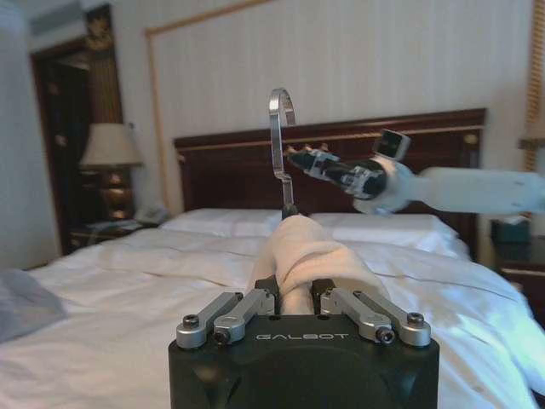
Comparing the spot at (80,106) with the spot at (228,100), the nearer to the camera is the spot at (228,100).
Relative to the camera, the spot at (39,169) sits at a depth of 10.3 ft.
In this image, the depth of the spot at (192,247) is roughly 4.7 ft.
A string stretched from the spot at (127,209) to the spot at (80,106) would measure 4.7 ft.
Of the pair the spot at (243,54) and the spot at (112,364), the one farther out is the spot at (243,54).
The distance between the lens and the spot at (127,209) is 8.4 ft.
